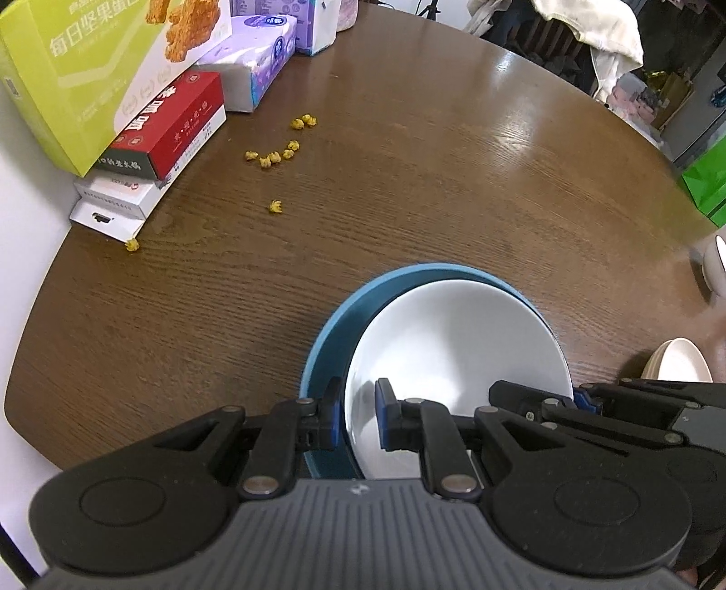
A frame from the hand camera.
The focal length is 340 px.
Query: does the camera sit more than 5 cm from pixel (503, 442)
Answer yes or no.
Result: Yes
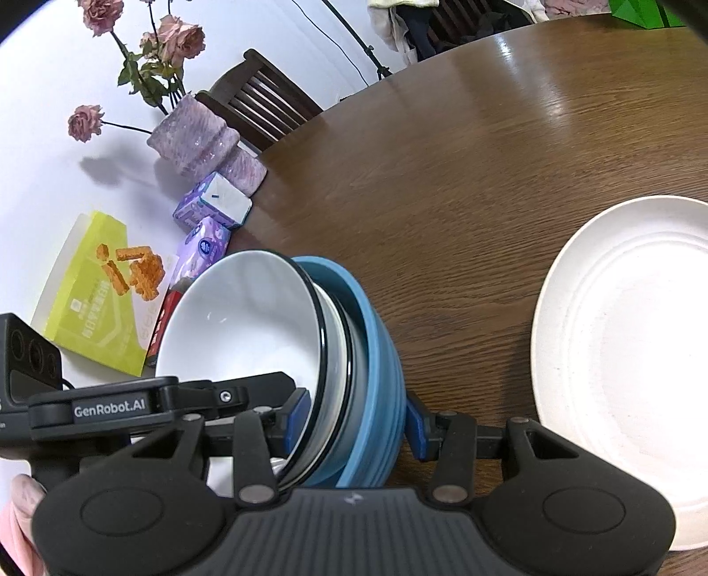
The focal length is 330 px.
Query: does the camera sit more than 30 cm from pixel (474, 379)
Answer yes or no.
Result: No
